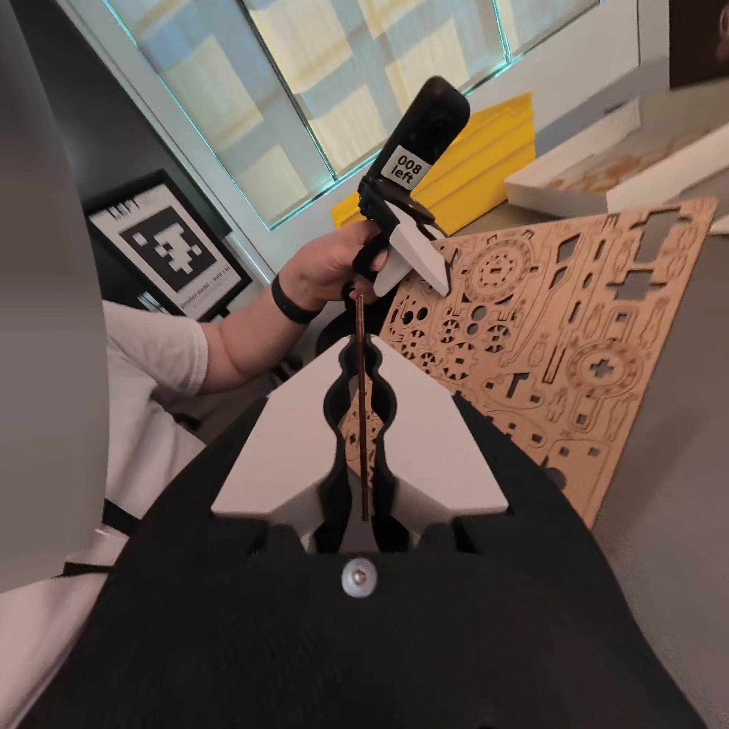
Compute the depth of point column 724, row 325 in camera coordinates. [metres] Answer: The depth is 0.16 metres.
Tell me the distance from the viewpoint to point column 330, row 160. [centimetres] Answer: 245 centimetres.
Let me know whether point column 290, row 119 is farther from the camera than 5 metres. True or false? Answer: False.
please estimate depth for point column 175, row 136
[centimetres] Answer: Close to 221 centimetres.
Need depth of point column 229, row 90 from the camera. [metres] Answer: Around 2.17 metres.
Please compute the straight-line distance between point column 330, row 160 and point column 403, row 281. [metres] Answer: Just about 2.73 metres.
